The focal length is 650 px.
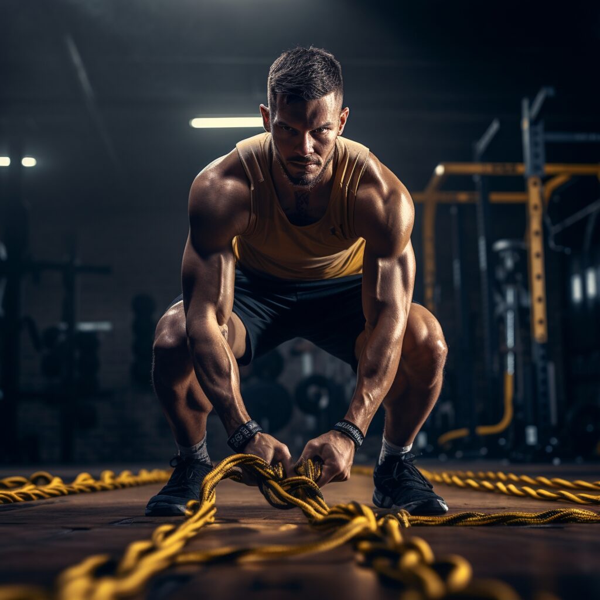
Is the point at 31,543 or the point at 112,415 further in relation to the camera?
the point at 112,415

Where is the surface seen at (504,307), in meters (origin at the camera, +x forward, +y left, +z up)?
(5.00, -1.57, -0.06)

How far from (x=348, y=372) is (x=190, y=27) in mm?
3122

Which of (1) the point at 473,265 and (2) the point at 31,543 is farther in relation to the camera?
(1) the point at 473,265

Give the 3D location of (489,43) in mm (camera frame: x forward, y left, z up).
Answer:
(4652, -1349, 1824)

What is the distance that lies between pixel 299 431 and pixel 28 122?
411 centimetres

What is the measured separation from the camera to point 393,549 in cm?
79

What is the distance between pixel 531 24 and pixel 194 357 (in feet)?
12.9

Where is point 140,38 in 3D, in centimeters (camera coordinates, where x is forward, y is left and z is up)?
(469, 114, 188)

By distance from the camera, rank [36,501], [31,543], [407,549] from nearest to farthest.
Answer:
1. [407,549]
2. [31,543]
3. [36,501]

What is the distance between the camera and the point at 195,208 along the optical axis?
63.1 inches

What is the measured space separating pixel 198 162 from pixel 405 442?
5474 millimetres

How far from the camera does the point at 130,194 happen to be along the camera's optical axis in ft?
24.6

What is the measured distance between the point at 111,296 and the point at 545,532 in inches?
274

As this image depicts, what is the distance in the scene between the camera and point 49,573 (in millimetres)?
784

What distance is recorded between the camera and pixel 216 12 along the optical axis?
4.43m

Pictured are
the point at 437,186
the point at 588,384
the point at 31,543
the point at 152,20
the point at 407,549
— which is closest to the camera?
the point at 407,549

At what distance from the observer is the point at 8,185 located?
523 cm

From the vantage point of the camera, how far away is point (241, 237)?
1.82 metres

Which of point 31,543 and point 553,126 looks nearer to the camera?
point 31,543

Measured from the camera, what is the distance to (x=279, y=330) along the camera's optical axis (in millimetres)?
1910

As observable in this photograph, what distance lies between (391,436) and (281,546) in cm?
90

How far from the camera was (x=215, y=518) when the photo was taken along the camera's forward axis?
136cm
